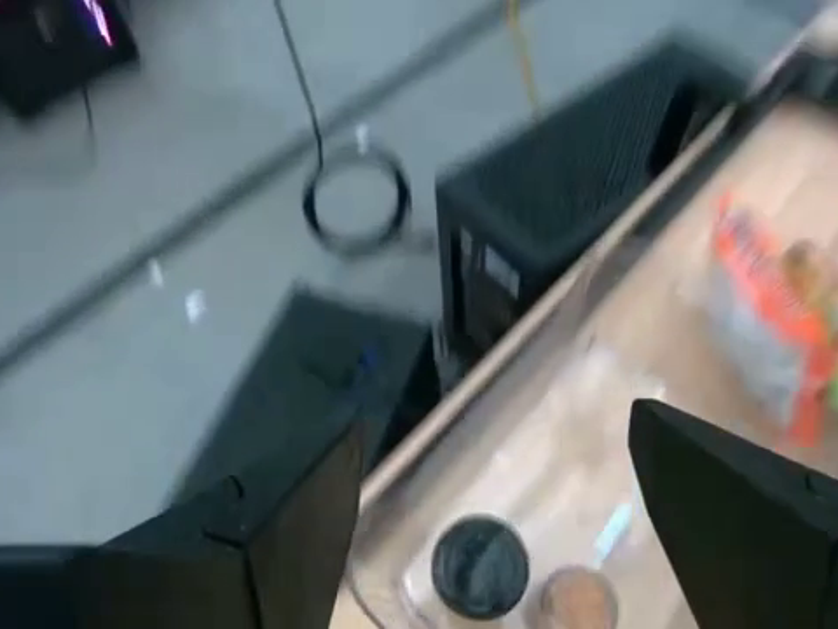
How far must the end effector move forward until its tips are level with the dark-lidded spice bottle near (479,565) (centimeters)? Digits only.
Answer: 10
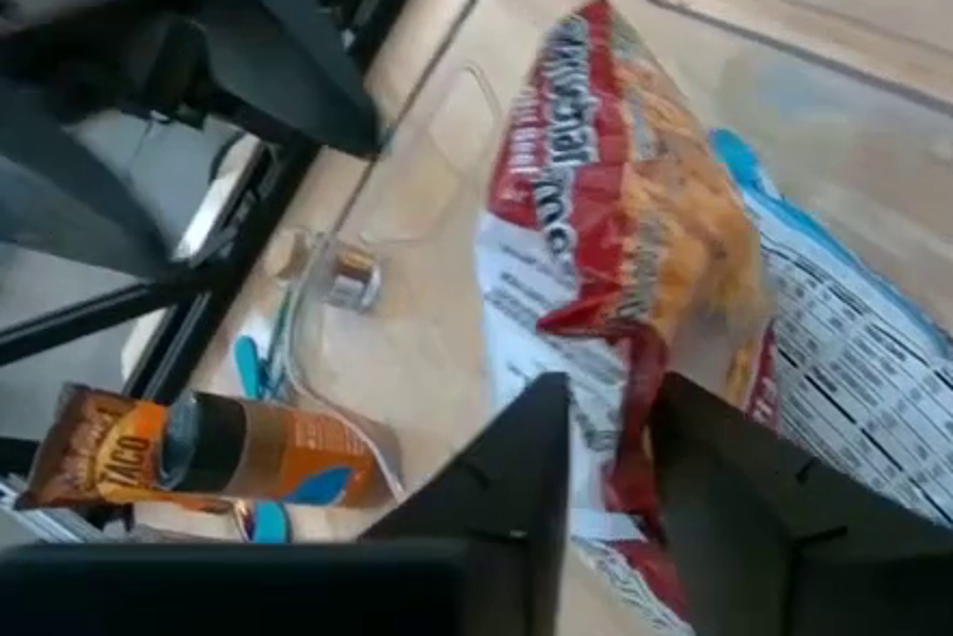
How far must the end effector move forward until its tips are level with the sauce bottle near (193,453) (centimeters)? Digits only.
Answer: 16
